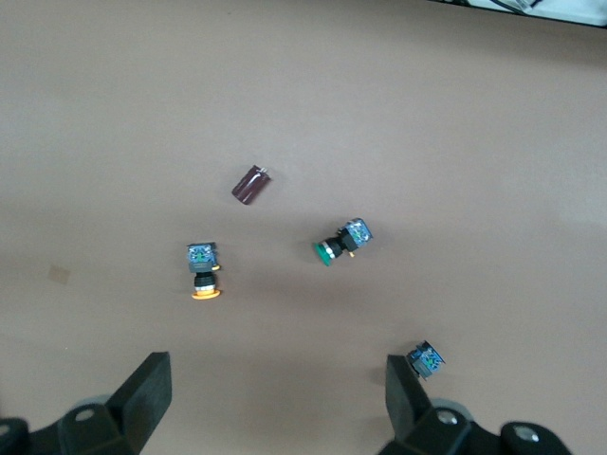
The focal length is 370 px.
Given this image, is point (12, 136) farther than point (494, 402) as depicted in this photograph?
No

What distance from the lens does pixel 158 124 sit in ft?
1.70

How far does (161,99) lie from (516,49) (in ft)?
1.64

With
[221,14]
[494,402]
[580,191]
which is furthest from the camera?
[494,402]

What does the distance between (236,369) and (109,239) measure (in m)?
0.27

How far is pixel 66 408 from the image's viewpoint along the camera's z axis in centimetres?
57.4

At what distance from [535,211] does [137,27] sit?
623 mm

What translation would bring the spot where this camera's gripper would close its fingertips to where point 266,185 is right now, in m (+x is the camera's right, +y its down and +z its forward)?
(-0.045, -0.123, 0.365)

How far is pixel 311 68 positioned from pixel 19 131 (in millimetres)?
425

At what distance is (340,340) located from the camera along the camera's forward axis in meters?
0.56

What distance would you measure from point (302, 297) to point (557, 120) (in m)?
0.45

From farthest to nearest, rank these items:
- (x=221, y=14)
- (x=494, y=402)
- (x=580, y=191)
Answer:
(x=494, y=402)
(x=580, y=191)
(x=221, y=14)

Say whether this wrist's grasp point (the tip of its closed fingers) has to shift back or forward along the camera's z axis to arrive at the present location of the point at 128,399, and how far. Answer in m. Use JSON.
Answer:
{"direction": "back", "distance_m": 0.049}

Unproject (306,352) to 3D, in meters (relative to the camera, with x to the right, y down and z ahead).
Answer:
(0.001, 0.189, 0.562)

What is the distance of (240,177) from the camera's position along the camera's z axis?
527 millimetres

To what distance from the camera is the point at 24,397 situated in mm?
571

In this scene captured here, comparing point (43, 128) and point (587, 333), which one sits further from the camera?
point (587, 333)

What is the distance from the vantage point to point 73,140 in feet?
1.71

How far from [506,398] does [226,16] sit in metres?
0.71

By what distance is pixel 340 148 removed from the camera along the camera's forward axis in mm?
522

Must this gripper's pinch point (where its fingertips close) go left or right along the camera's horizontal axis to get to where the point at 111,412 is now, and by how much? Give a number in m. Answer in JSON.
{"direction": "left", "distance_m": 0.050}

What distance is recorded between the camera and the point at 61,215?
0.53 meters

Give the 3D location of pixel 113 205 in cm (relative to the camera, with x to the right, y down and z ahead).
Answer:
(-28.1, -3.5, 53.2)

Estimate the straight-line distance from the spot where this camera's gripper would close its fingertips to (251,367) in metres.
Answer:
0.44

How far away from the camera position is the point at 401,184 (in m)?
0.53

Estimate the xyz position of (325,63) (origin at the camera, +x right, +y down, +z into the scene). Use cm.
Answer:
(2.7, -23.0, 50.7)

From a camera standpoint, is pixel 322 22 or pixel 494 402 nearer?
pixel 322 22
